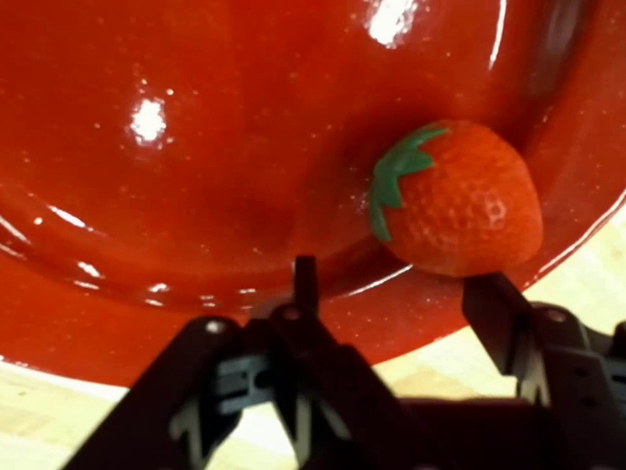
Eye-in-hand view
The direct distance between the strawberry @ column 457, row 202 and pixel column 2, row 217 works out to 138 mm.
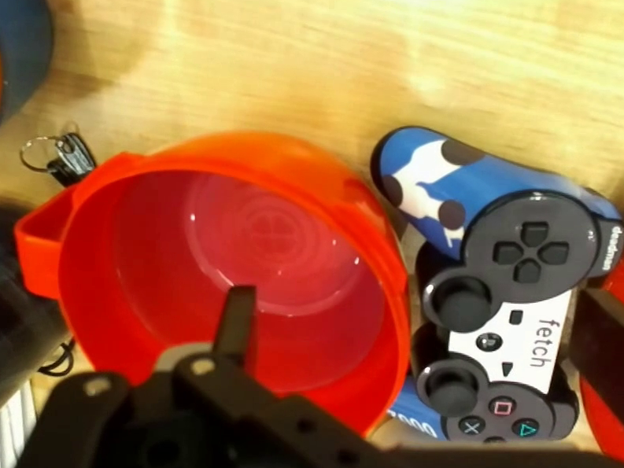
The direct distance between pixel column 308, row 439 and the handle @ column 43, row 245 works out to 180 mm.
